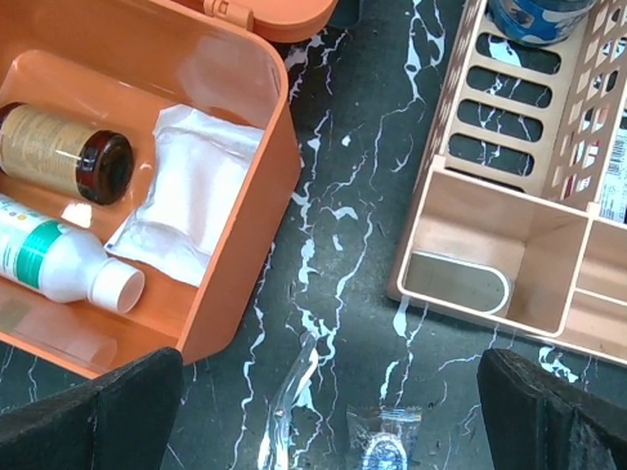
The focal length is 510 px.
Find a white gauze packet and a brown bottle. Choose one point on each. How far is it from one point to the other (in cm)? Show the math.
White gauze packet: pixel (171, 233), depth: about 30.1 cm
Brown bottle: pixel (40, 147), depth: about 28.3 cm
Offset across the image: about 8.3 cm
Depth offset = 30.1 - 28.3 = 1.8 cm
Total distance = sqrt(offset across the image^2 + depth offset^2) = sqrt(8.3^2 + 1.8^2) = 8.5 cm
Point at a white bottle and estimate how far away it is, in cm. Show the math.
Position in the image: (5, 237)
Edge pixels: (34, 289), (63, 224)
Size in pixels = sqrt((63 - 34)^2 + (289 - 224)^2) = 71 px
Actual size: about 4.0 cm
Depth = focal length * actual size / size in pixels = 510 * 4.0 / 71 = 28.7 cm
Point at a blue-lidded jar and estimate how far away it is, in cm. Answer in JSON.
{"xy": [532, 14], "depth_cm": 30.2}
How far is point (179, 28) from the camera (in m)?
0.22
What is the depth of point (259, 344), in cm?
33.0
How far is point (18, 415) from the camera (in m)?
0.09
